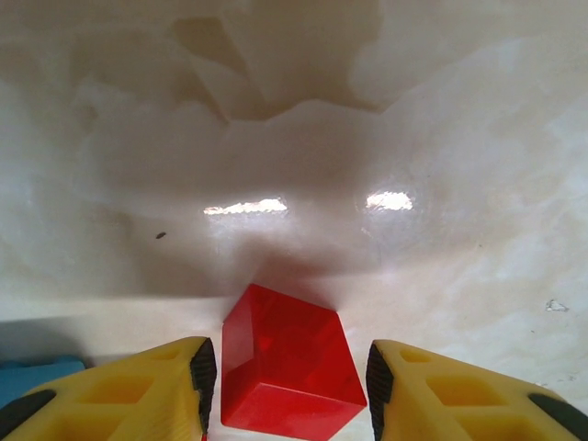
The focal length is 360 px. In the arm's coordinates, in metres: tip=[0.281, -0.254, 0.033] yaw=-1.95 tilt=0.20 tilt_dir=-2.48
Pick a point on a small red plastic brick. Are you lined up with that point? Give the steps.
Small red plastic brick: pixel (289, 363)
Spot straight below the gripper: (291, 355)
Error right in the picture ≈ -0.001 m
Error up in the picture ≈ 0.004 m
Picture right, in the arm's axes = (cos(yaw), sin(yaw)) = (cos(-1.95), sin(-1.95)) = (-0.370, -0.929)
Picture up, in the arm's axes = (-sin(yaw), cos(yaw)) = (0.929, -0.370)
Move = error right × picture right + error up × picture up = -0.001 × (-0.370, -0.929) + 0.004 × (0.929, -0.370) = (0.004, -0.001) m
New position = tip + move = (0.281, -0.254) + (0.004, -0.001) = (0.285, -0.255) m
Distance to move = √(0.004² + (-0.001)²) = 0.004 m
Lined up (within 0.02 m)? 0.004 < 0.02, so yes
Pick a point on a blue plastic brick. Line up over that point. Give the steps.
Blue plastic brick: pixel (37, 375)
Spot straight below the gripper: (291, 355)
Error right in the picture ≈ -0.070 m
Error up in the picture ≈ -0.011 m
Picture right, in the arm's axes = (cos(yaw), sin(yaw)) = (cos(-1.95), sin(-1.95)) = (-0.370, -0.929)
Picture up, in the arm's axes = (-sin(yaw), cos(yaw)) = (0.929, -0.370)
Move = error right × picture right + error up × picture up = -0.070 × (-0.370, -0.929) + (-0.011) × (0.929, -0.370) = (0.016, 0.069) m
New position = tip + move = (0.281, -0.254) + (0.016, 0.069) = (0.297, -0.185) m
Distance to move = √(0.016² + 0.069²) = 0.071 m
Already lined up (within 0.02 m)? 0.071 ≥ 0.02, so no
